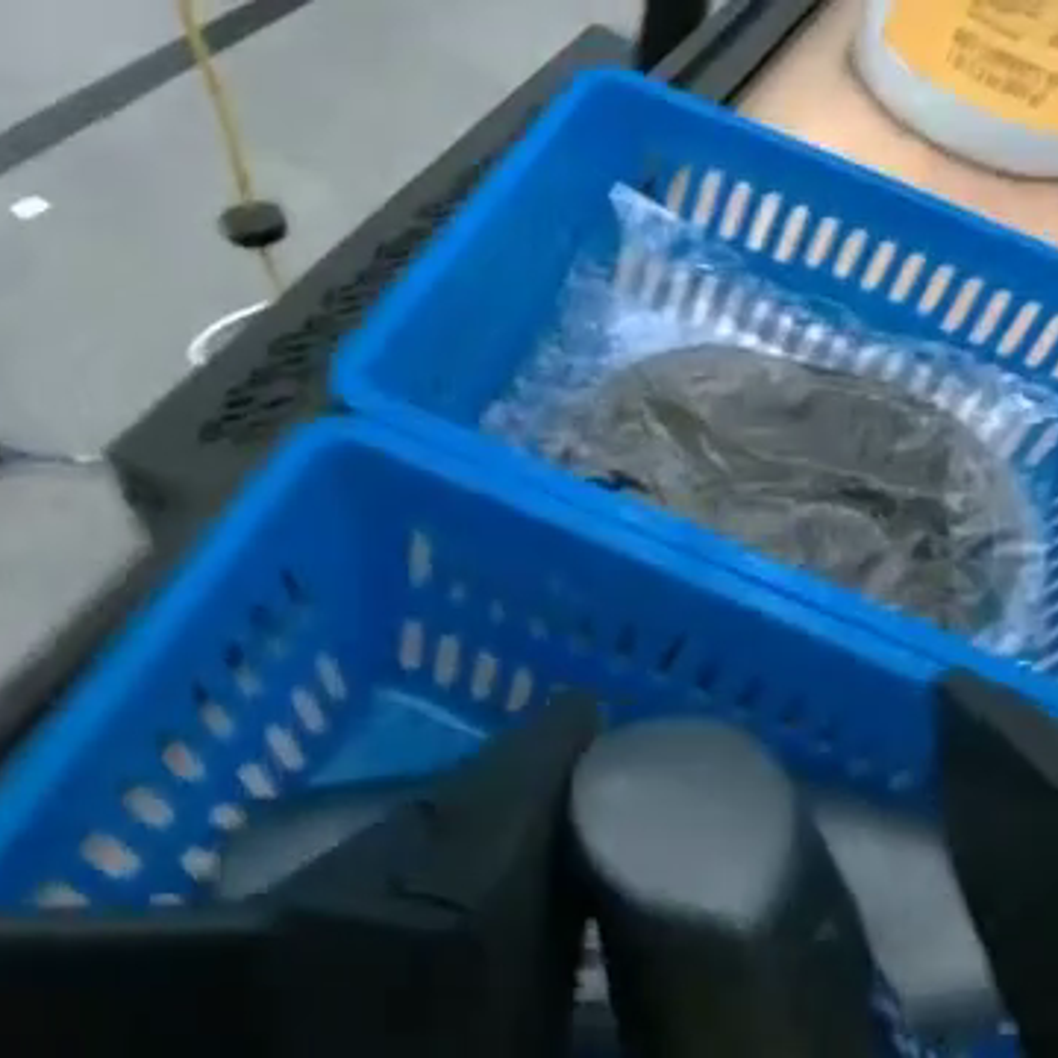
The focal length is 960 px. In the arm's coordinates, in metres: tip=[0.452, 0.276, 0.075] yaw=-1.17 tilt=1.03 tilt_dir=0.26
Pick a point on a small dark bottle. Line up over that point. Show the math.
Small dark bottle: at (683, 853)
Spot straight below the gripper: (648, 895)
Gap right in the picture ~ -0.014 m (measured in the arm's xy plane; from this camera angle, the point appears right of the landing spot)
Gap up in the picture ~ -0.026 m (measured in the arm's xy plane; from this camera angle, the point appears above the landing spot)
Picture right, in the arm's axes = (cos(yaw), sin(yaw)) = (cos(-1.17), sin(-1.17)) = (0.390, -0.921)
Picture up, in the arm's axes = (-sin(yaw), cos(yaw)) = (0.921, 0.390)
Move = gap right * picture right + gap up * picture up = -0.014 * (0.390, -0.921) + (-0.026) * (0.921, 0.390) = (-0.029, 0.003) m
Target = tip + move = (0.452, 0.276) + (-0.029, 0.003) = (0.423, 0.279) m
Distance to move = sqrt((-0.029)**2 + 0.003**2) = 0.029 m
Lined up before moving (within 0.02 m)? 0.029 >= 0.02, so no
